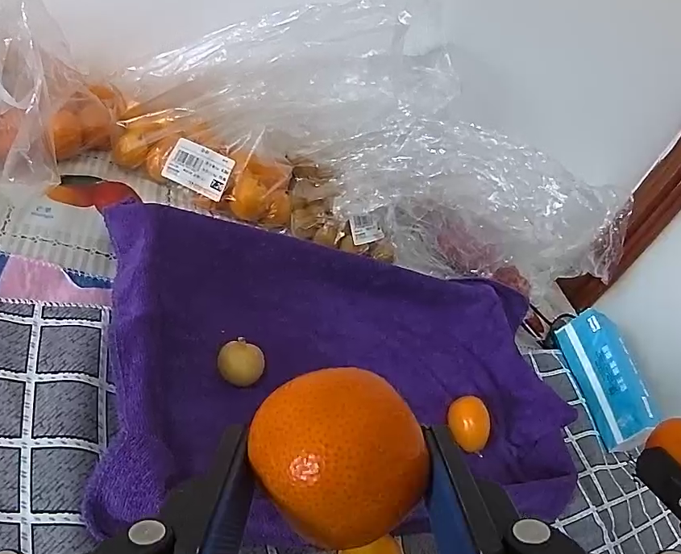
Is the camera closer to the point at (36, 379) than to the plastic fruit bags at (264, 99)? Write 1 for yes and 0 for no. 1
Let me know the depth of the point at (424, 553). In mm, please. 271
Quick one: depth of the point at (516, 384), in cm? 41.2
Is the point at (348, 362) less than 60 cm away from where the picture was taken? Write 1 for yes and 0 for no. 1
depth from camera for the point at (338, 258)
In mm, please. 391
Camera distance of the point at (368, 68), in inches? 16.8
